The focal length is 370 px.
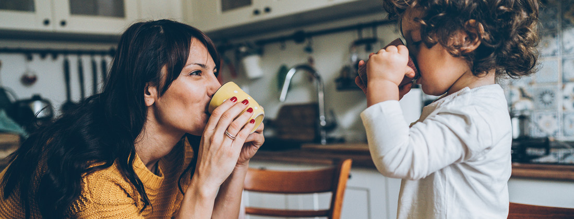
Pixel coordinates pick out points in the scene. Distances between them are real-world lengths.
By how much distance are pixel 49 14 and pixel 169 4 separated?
0.76 m

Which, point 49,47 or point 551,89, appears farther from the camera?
point 49,47

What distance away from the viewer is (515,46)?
0.70 metres

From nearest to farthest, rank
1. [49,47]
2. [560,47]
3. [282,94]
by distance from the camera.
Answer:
[560,47]
[282,94]
[49,47]

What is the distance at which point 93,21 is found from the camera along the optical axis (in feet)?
7.81

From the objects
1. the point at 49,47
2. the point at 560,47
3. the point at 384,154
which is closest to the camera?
the point at 384,154

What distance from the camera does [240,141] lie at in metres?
0.82

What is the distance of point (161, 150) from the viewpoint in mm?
971

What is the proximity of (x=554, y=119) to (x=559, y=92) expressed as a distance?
0.13 m

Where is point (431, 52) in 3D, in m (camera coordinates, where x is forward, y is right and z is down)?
(0.69, 0.27, -0.11)

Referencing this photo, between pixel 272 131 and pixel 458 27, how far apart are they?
2.06 metres

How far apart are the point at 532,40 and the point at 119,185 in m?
0.92

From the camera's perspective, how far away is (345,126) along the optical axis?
2.30 m

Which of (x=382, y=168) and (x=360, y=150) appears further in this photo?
(x=360, y=150)

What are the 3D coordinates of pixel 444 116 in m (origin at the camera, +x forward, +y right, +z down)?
(0.61, 0.26, 0.01)

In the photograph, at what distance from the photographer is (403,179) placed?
2.34 ft

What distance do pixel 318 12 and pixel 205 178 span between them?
1.51 m

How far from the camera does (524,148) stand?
143 centimetres

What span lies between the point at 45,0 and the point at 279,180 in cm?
197

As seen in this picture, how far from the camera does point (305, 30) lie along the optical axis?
2436 mm

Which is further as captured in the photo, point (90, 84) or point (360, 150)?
point (90, 84)

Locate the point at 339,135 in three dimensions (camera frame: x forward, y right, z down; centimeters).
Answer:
(231, 33, 17)

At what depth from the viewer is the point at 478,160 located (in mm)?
623
